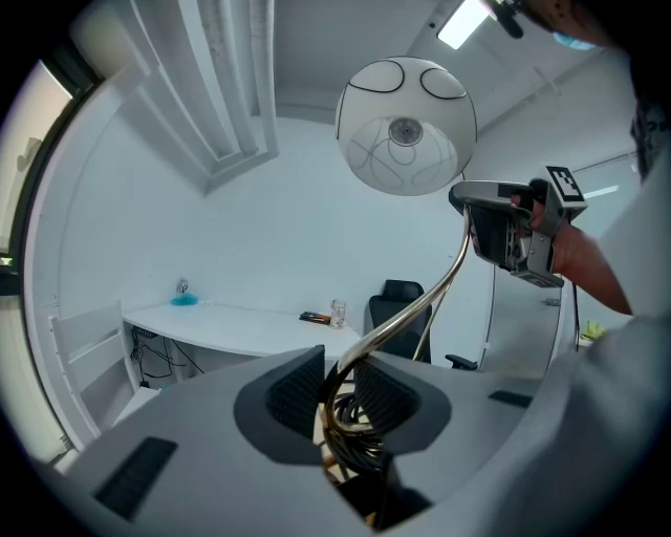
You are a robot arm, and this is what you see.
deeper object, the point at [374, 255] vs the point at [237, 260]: The point at [374, 255].
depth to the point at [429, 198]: 1290 millimetres.
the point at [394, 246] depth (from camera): 1198 millimetres.
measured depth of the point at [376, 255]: 1167 millimetres.
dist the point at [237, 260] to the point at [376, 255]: 1001 millimetres.
